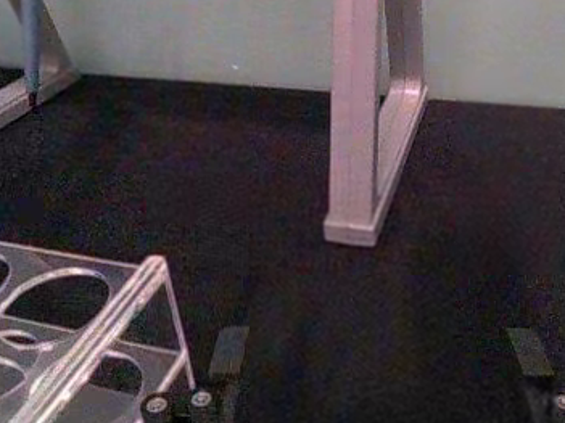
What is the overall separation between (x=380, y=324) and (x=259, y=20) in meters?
0.27

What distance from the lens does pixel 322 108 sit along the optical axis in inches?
17.34

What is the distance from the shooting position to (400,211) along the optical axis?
331 millimetres

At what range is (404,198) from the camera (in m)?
0.34

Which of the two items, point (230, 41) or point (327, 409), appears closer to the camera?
point (327, 409)

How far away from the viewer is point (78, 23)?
0.51 m

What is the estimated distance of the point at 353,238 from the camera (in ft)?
1.02

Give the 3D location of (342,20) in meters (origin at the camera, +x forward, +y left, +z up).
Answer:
(0.274, -0.026, 0.085)

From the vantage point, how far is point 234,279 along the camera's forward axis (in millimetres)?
301

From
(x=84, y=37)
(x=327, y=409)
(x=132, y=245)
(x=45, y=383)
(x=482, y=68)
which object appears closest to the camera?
(x=45, y=383)

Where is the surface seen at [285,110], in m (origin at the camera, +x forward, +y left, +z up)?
(0.442, -0.003, 0.071)

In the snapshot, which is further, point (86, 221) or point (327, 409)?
point (86, 221)

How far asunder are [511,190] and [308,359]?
6.11 inches

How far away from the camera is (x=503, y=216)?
318mm

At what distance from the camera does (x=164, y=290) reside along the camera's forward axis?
0.19 meters

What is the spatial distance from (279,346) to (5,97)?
0.31m

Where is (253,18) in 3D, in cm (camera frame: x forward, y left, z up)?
(45.9, 2.1, 14.2)

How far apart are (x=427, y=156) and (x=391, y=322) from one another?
0.453 ft

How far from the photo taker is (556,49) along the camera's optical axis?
39.4cm

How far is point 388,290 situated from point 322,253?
0.134ft

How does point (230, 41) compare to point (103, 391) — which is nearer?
point (103, 391)

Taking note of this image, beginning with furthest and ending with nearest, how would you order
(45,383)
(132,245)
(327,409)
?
(132,245) > (327,409) > (45,383)

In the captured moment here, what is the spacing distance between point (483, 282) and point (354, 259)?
0.198ft
